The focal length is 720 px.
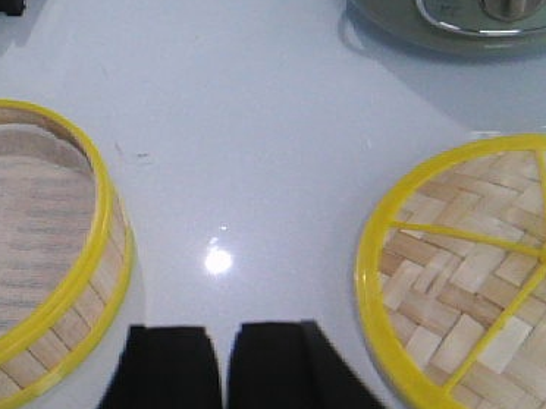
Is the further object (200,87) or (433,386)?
(200,87)

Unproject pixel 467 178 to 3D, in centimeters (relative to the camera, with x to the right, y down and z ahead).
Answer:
(12.7, -1.8, 48.7)

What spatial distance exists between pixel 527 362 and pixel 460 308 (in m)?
0.044

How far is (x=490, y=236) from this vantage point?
0.446 metres

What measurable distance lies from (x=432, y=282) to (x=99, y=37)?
0.378 m

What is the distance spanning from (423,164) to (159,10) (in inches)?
11.66

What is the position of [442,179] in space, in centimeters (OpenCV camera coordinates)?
(11.2, -1.7, 49.1)

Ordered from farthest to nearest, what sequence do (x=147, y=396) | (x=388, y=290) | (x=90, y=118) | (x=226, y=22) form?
(x=226, y=22), (x=90, y=118), (x=388, y=290), (x=147, y=396)

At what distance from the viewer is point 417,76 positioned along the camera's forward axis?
577mm

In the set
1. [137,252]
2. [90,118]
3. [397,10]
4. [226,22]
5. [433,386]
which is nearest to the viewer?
[433,386]

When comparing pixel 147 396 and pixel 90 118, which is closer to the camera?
pixel 147 396

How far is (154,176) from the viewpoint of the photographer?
54.5 cm

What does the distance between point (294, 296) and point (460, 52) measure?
0.228m

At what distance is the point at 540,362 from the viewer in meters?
0.407

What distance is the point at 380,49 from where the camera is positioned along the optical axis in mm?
597

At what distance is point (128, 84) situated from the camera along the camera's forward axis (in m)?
0.604

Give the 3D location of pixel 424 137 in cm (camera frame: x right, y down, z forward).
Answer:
(11.1, -5.0, 54.3)

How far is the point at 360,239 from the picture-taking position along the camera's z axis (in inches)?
18.84

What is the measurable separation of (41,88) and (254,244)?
0.253 meters

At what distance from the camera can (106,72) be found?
61.5 centimetres

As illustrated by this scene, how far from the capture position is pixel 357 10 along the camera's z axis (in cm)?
62.6

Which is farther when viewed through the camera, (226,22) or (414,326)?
(226,22)

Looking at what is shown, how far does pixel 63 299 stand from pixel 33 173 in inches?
5.38
